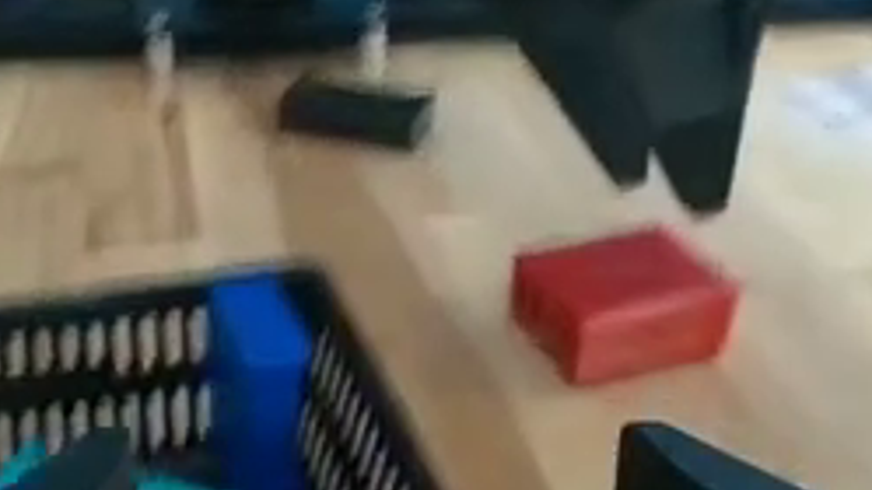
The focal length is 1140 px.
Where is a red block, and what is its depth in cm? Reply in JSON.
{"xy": [625, 302], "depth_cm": 34.3}
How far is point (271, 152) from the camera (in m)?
0.48
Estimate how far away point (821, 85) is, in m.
0.54
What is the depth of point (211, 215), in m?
0.44
